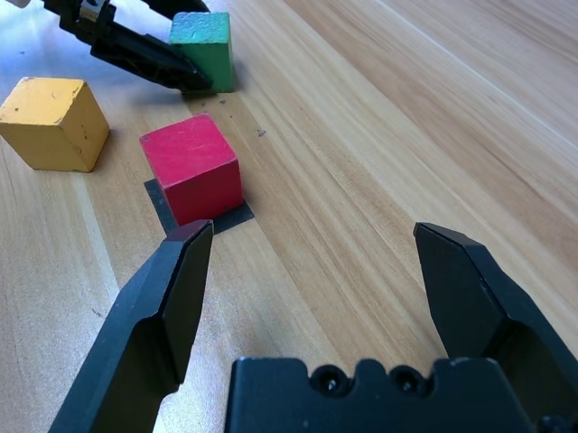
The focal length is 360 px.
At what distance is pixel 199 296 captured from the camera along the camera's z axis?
11.0 cm

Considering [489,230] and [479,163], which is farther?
[479,163]

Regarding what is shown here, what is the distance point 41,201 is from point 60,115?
0.053 m

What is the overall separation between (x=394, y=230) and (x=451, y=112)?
121 mm

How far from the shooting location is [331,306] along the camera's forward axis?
180 mm

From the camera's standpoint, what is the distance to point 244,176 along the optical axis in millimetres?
226

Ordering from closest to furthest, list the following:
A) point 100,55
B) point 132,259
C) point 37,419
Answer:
point 37,419 → point 132,259 → point 100,55

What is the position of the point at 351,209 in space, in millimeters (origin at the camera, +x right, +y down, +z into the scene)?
(41, -4, 214)

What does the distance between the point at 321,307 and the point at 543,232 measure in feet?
0.466

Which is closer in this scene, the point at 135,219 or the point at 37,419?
the point at 37,419

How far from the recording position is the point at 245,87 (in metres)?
0.275

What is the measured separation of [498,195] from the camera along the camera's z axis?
22.2 cm

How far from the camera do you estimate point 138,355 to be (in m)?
0.076

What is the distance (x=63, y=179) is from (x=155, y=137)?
0.257 ft

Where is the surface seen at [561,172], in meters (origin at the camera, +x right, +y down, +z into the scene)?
(0.185, -0.029, 0.235)

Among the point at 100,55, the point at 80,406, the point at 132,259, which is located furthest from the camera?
the point at 100,55

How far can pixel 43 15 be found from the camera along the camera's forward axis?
0.321 m

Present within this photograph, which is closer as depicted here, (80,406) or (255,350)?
(80,406)

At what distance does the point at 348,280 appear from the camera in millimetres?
188

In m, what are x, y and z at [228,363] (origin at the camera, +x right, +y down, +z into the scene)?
(-0.025, 0.068, 0.163)

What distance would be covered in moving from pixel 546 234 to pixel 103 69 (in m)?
0.333

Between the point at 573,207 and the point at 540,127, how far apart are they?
0.073 m

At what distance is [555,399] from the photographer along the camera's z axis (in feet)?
0.227
